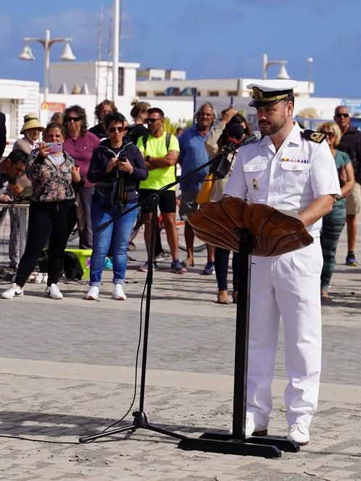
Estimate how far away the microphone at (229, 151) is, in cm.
660.2
